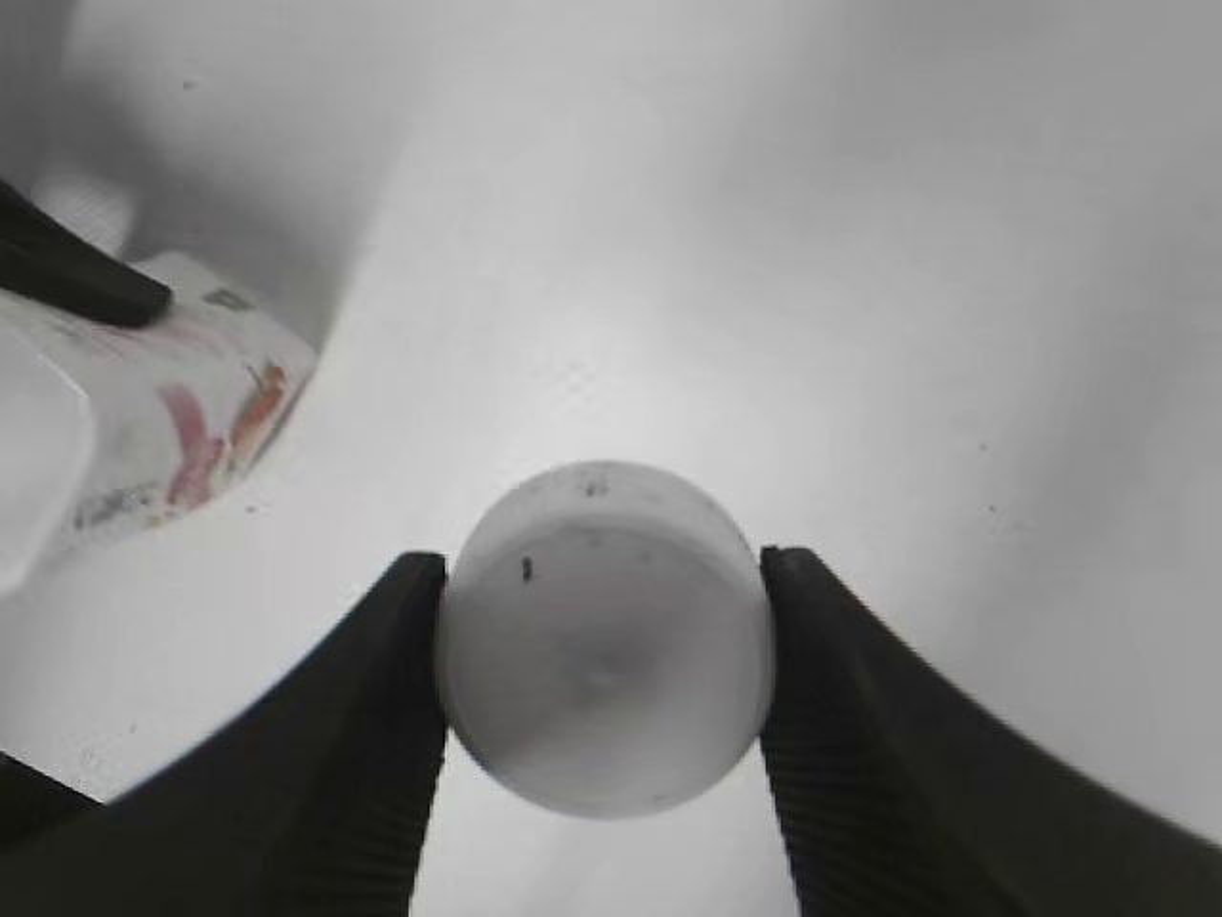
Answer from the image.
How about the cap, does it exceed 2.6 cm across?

yes

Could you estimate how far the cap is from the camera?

approximately 9.9 cm

